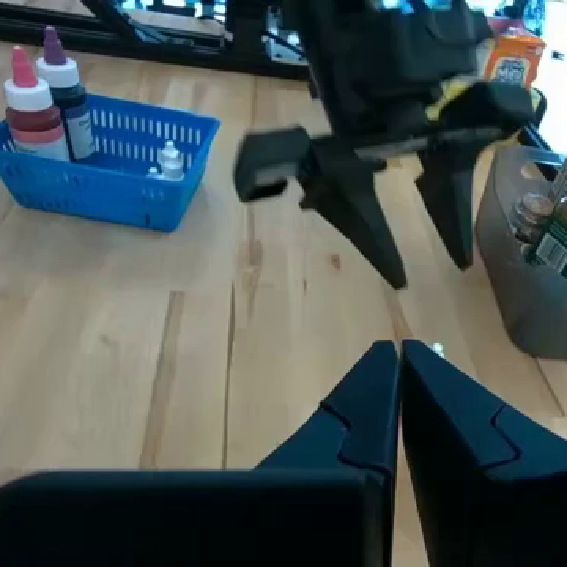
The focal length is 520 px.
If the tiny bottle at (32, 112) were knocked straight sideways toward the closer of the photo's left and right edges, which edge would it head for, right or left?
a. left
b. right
a
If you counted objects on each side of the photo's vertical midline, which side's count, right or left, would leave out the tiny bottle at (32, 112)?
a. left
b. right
b
